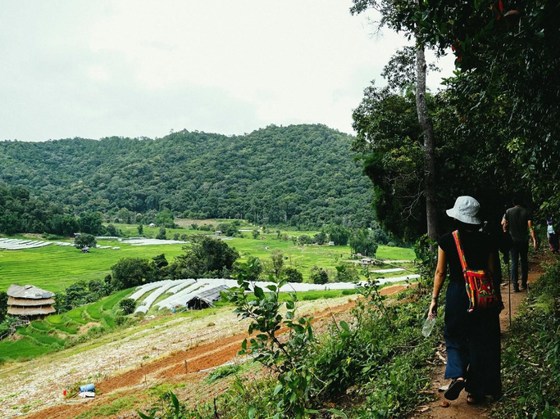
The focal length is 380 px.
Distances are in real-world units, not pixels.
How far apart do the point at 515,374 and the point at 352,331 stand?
255 cm

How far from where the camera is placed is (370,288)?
5.09m

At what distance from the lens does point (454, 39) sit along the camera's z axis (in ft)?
9.59

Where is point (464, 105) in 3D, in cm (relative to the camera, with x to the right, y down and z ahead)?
(260, -147, 536)

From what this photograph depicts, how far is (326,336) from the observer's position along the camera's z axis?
5684 mm

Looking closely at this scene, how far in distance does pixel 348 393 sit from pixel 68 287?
53.0m

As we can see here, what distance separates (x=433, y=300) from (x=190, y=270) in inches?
1806

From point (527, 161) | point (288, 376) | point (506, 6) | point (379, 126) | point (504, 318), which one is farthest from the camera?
point (379, 126)

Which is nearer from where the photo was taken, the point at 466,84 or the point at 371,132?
the point at 466,84

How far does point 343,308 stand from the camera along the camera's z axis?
577 inches

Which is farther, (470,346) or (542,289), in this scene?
(542,289)

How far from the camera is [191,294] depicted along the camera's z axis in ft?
113

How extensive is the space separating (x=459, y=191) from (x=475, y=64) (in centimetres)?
1127

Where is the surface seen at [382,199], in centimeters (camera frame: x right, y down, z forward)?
(421, -42, 1562)

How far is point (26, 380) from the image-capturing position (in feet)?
58.4

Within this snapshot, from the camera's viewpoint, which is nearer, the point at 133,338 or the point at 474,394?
the point at 474,394

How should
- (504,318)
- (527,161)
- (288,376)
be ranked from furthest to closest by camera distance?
(504,318) → (527,161) → (288,376)

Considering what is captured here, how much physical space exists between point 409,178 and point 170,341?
47.4 feet

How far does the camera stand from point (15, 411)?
13.4 metres

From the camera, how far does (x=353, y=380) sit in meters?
3.81

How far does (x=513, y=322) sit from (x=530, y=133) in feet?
7.71

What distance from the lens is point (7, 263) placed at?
6154 centimetres

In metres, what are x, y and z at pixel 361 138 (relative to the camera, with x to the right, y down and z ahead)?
(2.71, -2.37, 12.67)
